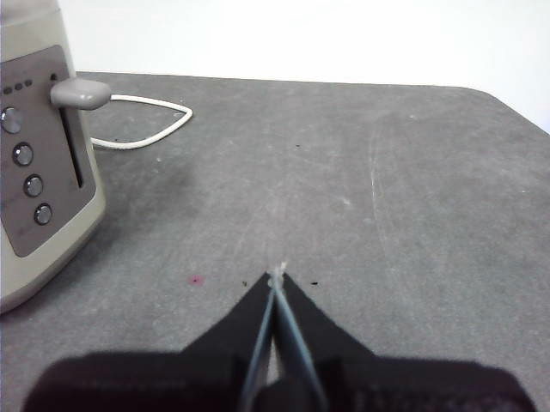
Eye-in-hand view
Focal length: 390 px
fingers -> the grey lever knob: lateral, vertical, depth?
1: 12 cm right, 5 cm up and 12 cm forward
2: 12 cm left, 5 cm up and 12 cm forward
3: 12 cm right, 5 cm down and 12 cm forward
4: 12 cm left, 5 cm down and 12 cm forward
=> 2: 12 cm left, 5 cm up and 12 cm forward
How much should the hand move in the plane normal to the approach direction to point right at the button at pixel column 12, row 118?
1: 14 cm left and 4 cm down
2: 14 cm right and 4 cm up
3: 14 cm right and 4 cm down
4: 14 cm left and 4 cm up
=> 4: 14 cm left and 4 cm up
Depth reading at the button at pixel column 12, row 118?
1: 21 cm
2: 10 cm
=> 1: 21 cm
